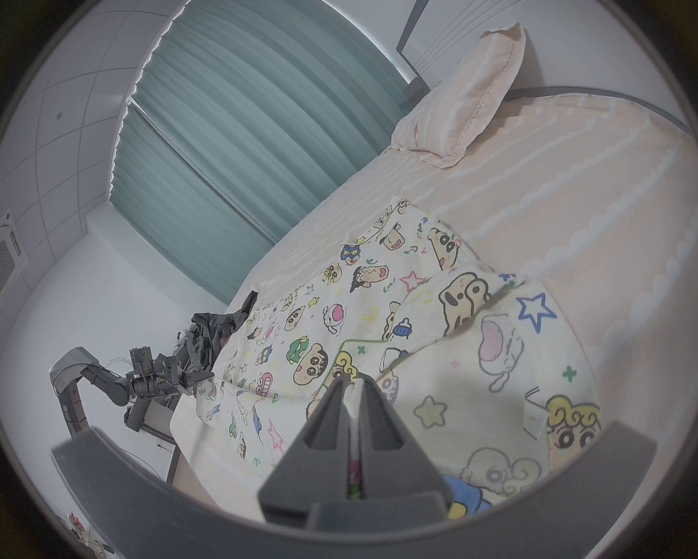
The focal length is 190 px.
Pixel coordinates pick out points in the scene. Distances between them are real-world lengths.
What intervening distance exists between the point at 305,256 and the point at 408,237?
0.399 meters

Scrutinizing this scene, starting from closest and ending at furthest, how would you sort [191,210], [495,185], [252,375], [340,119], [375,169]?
[495,185], [252,375], [375,169], [340,119], [191,210]

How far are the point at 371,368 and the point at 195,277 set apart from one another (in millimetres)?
2907

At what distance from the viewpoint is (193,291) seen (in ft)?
7.113

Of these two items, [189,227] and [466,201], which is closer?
[466,201]

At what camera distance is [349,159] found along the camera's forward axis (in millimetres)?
1321

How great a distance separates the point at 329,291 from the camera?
12.31 inches

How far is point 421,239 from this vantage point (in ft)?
0.691

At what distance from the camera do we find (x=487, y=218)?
17.5 cm

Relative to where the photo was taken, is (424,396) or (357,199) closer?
(424,396)

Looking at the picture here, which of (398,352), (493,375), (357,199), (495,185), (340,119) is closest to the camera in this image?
(493,375)

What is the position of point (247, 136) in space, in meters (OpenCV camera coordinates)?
(-0.829, -1.165, 1.181)

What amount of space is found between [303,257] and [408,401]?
1.684ft

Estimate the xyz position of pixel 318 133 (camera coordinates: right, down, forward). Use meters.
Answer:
(-0.232, -1.108, 1.196)

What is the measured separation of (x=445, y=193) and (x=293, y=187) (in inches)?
59.55

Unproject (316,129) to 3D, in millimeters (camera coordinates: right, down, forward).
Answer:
(-244, -1130, 1178)

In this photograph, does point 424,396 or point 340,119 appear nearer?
point 424,396

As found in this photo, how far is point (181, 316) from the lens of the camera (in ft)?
6.597

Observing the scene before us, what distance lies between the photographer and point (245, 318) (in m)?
0.622

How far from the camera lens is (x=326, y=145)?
1.254 m

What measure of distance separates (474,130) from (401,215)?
264mm

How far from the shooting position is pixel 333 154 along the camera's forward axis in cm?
129.7

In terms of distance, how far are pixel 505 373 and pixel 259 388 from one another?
0.322 m
